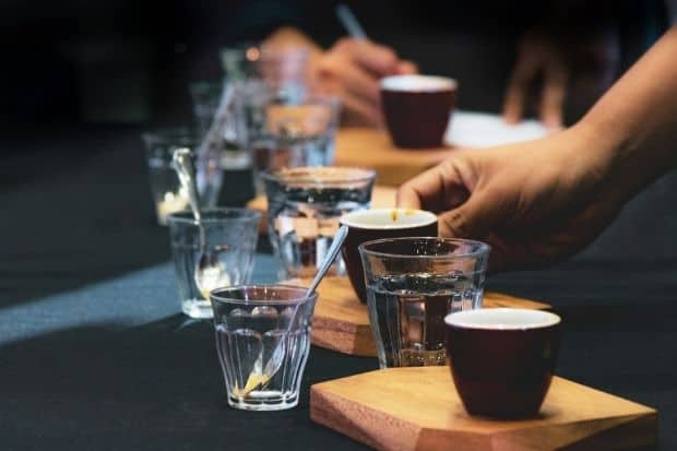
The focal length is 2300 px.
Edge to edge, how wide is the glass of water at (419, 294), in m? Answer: 0.077 metres
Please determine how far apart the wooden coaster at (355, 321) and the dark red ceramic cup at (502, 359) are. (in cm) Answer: 24.8 centimetres
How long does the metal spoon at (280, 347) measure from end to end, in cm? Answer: 11.1 centimetres
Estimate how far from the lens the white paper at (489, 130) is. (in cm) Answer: 236.1 centimetres
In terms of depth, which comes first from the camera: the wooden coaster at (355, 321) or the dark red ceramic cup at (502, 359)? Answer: the dark red ceramic cup
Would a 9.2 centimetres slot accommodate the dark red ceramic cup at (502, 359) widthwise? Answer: yep
